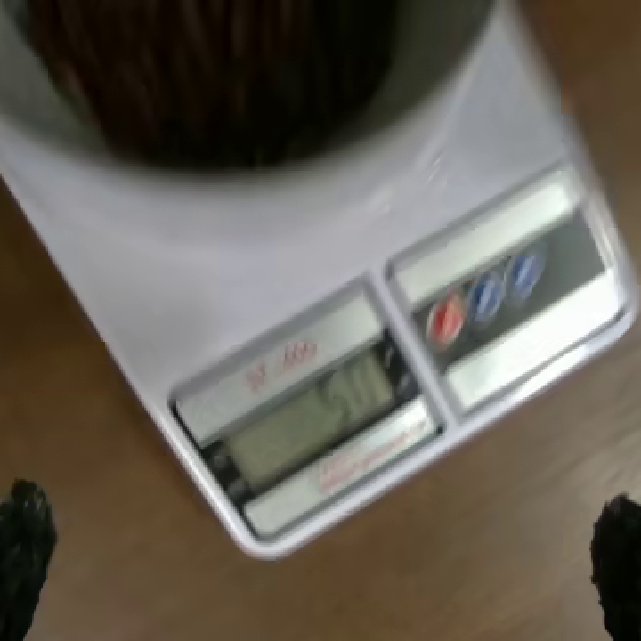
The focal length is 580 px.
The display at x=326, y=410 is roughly 2 centimeters across.
